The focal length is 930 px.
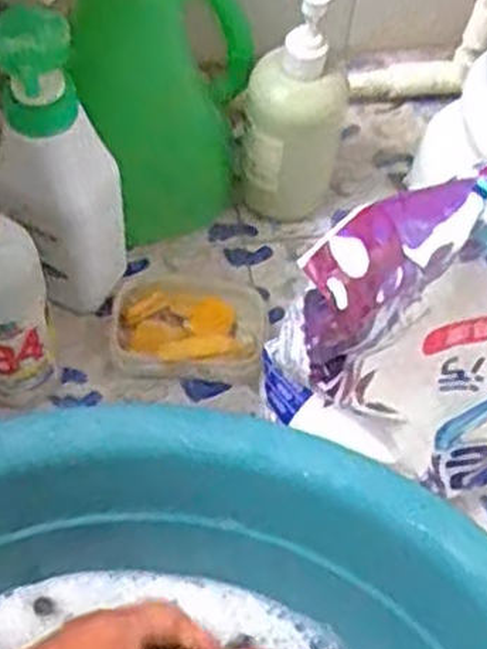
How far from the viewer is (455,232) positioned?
0.42 m

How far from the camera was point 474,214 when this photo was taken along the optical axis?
0.43 metres

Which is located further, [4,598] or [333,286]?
[4,598]

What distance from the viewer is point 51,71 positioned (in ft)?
1.82

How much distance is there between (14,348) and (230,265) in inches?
8.61

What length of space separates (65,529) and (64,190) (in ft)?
0.75

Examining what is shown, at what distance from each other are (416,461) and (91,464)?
0.19 m

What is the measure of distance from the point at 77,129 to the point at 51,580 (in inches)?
10.84

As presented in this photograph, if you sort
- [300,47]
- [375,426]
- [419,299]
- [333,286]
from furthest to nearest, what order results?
[300,47]
[375,426]
[419,299]
[333,286]

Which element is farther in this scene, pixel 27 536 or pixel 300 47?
pixel 300 47

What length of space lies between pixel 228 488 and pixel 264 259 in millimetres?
306

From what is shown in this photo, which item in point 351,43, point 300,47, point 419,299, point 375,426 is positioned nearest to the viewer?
point 419,299

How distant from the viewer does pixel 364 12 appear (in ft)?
2.70

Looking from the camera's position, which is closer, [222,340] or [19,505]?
[19,505]

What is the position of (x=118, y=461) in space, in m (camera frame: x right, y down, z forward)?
(-0.066, 0.072, 0.479)

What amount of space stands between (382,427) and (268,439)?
8.6cm

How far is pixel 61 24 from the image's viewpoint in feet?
1.78

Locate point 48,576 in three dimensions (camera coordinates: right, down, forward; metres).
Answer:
(-0.116, 0.150, 0.535)

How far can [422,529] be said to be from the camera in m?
0.47

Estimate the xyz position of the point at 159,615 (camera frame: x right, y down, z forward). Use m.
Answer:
(-0.040, 0.139, 0.430)

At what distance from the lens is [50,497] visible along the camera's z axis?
1.606ft

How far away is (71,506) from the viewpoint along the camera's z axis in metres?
0.50

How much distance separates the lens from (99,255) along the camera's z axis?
67.0 cm
